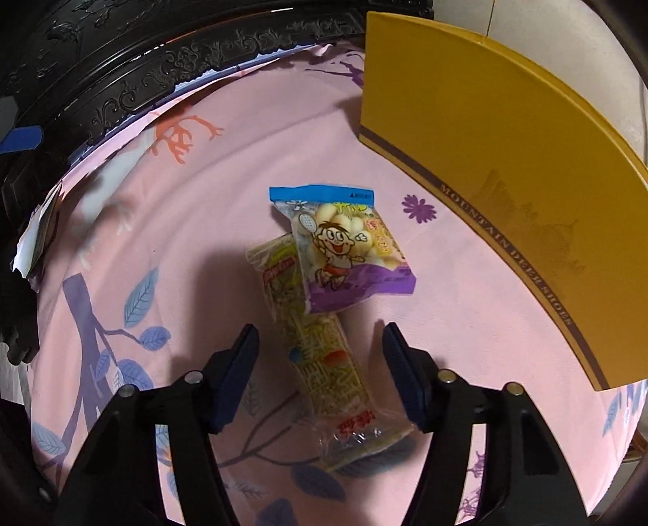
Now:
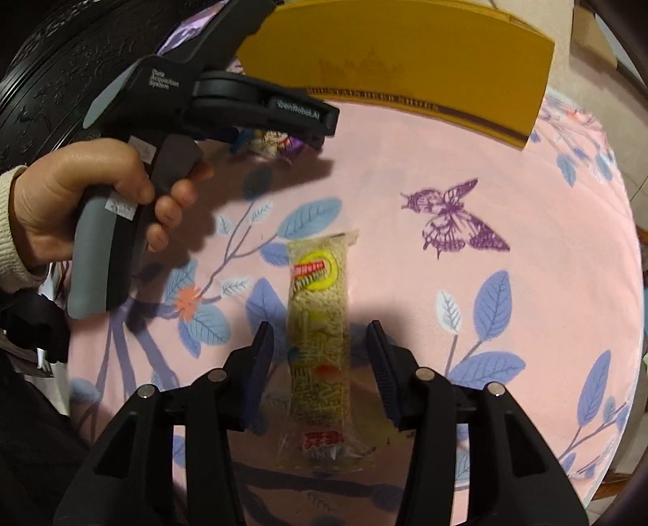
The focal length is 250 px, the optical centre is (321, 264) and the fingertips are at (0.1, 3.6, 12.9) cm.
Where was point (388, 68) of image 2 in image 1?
[567, 257]
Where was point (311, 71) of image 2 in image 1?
[469, 171]
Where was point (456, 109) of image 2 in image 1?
[583, 335]
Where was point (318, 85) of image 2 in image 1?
[463, 194]
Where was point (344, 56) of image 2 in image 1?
[529, 198]
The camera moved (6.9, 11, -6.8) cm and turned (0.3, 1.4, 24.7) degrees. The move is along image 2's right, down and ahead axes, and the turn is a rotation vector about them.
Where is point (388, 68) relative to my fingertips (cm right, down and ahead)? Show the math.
In image 1: (567, 257)
Lens distortion: too large to triangulate
Estimated depth ≈ 16.5 cm
Right of the camera ≈ 5.9 cm
Down from the camera ≈ -17.4 cm
Offset = (right, down, depth) - fingertips = (5.9, -17.4, 16.5) - (0.1, 3.6, 12.9) = (5.8, -21.0, 3.6) cm
Between the fingers? no
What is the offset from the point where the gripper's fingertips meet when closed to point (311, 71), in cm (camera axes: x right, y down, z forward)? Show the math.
In image 1: (469, 171)
Lens distortion: too large to triangulate
Estimated depth ≈ 20.2 cm
Right of the camera ≈ -1.1 cm
Down from the camera ≈ -20.2 cm
Offset = (right, down, depth) - fingertips = (-1.1, -20.2, 20.2) - (0.1, 3.6, 12.9) = (-1.2, -23.8, 7.3) cm
Between the fingers? no
